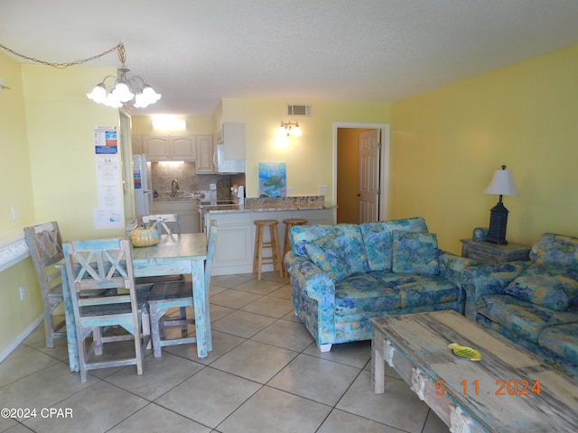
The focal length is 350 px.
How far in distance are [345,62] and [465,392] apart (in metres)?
2.91

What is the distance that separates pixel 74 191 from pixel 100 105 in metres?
0.90

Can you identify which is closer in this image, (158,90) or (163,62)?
(163,62)

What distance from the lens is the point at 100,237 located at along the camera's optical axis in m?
3.58

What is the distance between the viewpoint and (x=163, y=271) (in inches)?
99.7

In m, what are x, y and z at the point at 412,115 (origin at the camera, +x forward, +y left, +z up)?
(4.98, -1.76, 1.45)

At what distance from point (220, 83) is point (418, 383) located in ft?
12.0

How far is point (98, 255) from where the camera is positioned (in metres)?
2.23

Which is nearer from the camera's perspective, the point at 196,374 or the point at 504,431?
the point at 504,431

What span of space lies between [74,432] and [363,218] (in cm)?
531

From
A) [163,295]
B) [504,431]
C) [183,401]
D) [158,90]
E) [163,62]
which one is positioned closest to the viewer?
[504,431]

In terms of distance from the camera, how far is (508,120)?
3.51m

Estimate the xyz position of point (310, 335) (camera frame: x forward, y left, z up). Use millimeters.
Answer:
(3012, -183, -1024)

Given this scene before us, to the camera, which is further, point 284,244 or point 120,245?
point 284,244

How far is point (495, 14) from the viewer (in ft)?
7.62

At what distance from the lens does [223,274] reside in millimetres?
4742

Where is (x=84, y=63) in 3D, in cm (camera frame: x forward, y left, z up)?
(328, 192, 144)

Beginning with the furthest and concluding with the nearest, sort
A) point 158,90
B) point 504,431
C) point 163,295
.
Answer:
point 158,90
point 163,295
point 504,431

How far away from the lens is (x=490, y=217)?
136 inches

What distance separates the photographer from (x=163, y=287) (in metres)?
2.84

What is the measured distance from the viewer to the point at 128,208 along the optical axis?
425cm

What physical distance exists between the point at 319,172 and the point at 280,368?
3.43 metres

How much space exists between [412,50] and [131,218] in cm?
359
